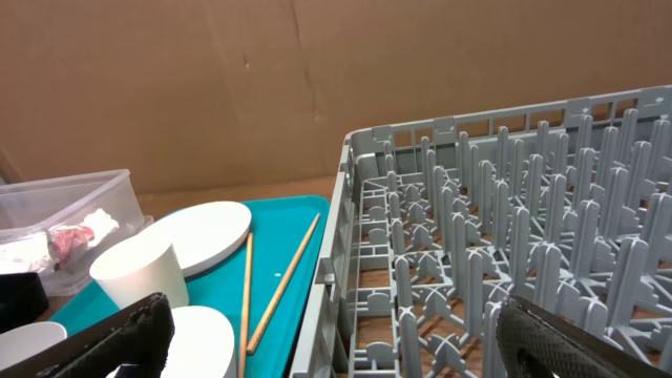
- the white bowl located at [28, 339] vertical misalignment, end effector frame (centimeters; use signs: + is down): 20.0
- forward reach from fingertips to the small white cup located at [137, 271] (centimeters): 17.9
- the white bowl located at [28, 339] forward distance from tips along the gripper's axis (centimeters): 16.4
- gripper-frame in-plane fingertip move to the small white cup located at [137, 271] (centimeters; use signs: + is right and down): -18.2, 12.9
